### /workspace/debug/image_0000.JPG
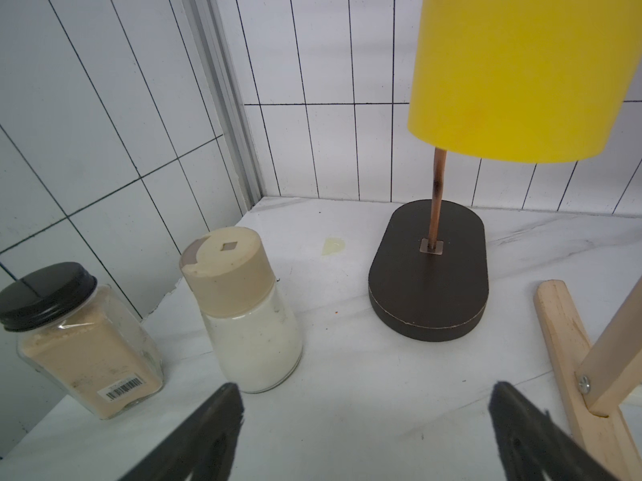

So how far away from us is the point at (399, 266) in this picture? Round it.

~10 in

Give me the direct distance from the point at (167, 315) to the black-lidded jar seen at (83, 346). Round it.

~4 in

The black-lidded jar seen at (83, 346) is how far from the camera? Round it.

~7 in

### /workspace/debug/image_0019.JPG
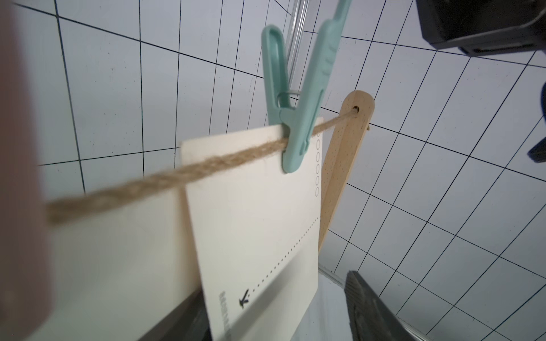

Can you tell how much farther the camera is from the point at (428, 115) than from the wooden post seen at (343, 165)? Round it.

~8 in

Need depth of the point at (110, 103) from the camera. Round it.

~11 in

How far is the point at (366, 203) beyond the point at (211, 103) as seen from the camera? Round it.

~5 in

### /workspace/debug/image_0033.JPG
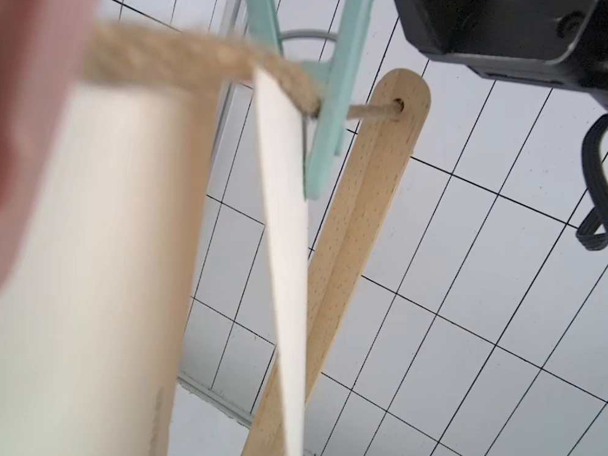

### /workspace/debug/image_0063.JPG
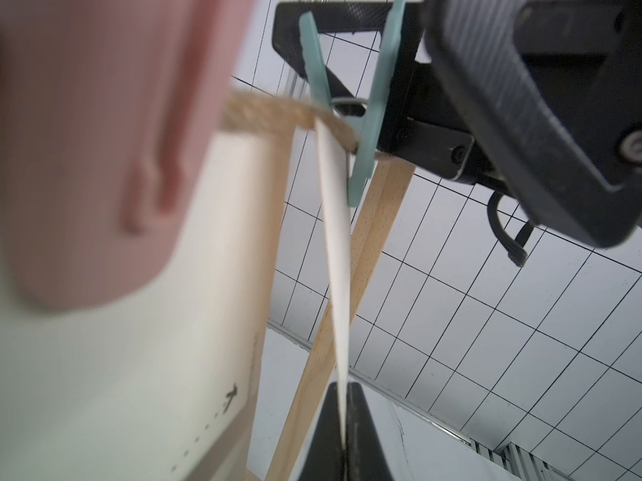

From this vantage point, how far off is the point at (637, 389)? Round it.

~17 in

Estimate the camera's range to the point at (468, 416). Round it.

~23 in

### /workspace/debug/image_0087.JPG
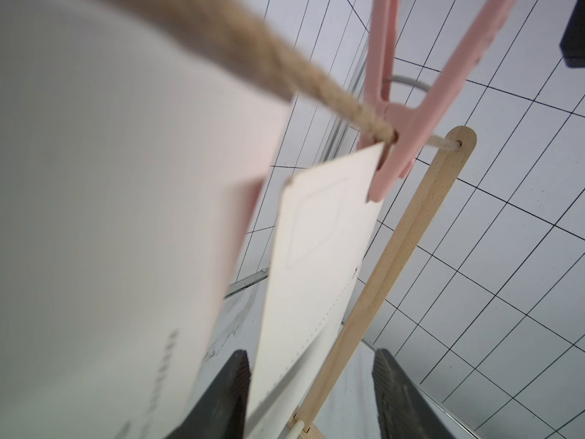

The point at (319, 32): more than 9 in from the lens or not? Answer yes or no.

yes

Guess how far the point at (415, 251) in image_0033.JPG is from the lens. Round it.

~21 in

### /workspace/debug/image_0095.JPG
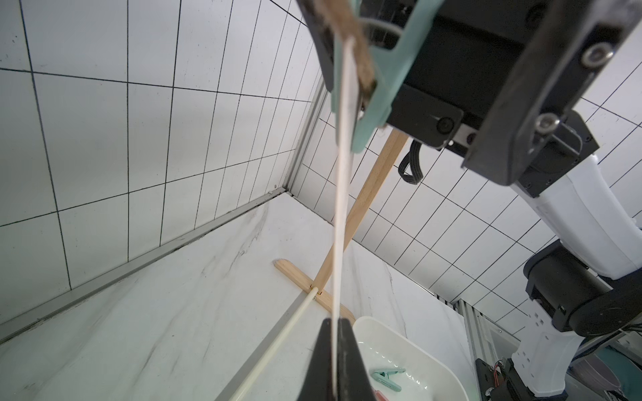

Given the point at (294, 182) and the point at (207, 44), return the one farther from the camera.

the point at (294, 182)

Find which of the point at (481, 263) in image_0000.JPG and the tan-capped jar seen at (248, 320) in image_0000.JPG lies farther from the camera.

the point at (481, 263) in image_0000.JPG

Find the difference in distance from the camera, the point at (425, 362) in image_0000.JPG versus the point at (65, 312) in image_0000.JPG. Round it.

~1 in

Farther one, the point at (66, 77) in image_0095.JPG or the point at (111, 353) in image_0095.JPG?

the point at (111, 353) in image_0095.JPG

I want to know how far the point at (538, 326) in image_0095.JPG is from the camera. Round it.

~14 in

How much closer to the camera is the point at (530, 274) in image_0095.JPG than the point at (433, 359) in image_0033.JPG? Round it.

8 in

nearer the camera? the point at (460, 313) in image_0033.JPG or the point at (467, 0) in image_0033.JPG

the point at (467, 0) in image_0033.JPG

